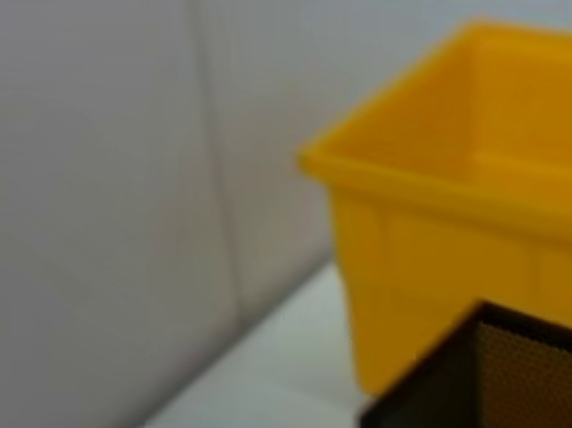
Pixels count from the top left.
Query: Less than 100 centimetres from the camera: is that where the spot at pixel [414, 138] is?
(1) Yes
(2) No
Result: (1)
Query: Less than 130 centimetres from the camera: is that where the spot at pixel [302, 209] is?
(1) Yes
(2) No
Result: (1)
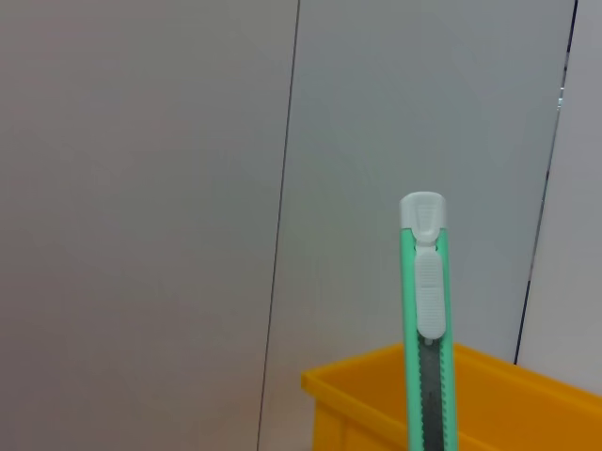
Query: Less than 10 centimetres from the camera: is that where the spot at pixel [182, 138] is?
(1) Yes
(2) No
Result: (2)
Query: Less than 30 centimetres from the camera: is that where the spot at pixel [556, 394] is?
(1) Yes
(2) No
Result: (2)
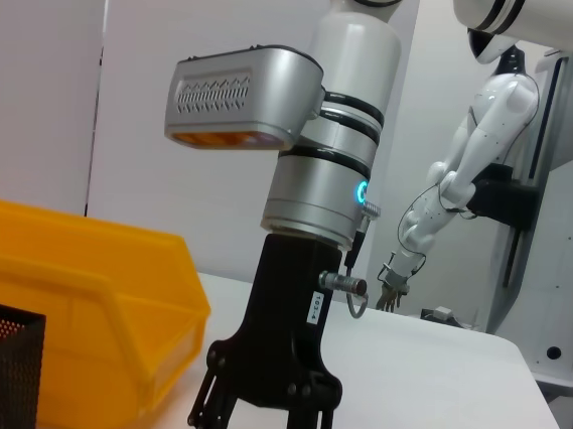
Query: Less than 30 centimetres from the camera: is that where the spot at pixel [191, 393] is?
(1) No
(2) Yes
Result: (1)
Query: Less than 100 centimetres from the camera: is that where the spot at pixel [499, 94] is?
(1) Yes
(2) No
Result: (2)
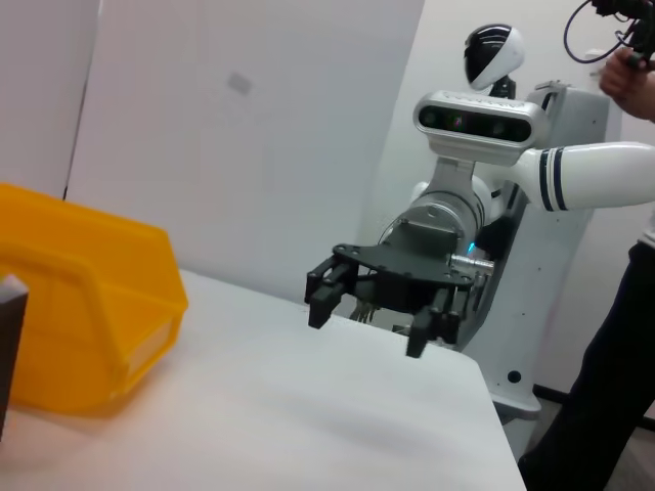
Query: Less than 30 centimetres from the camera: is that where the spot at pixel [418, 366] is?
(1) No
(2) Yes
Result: (1)
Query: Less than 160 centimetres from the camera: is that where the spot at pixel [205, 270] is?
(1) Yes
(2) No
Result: (1)
